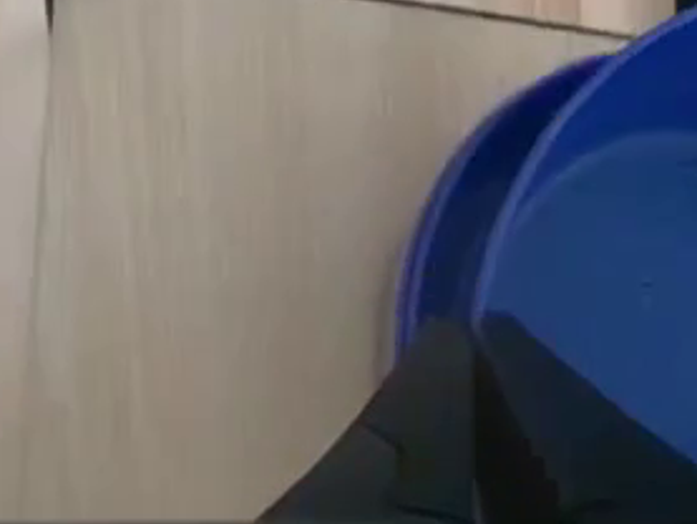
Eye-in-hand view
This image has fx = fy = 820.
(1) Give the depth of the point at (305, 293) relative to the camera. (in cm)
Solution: about 18.3 cm
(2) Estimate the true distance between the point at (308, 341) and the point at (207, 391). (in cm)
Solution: about 2.4 cm
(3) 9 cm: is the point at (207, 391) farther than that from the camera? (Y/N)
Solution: Y
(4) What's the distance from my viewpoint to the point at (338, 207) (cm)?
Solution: about 18.7 cm
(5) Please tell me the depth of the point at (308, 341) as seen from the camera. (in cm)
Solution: about 18.2 cm
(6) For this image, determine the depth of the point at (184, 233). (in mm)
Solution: about 176 mm
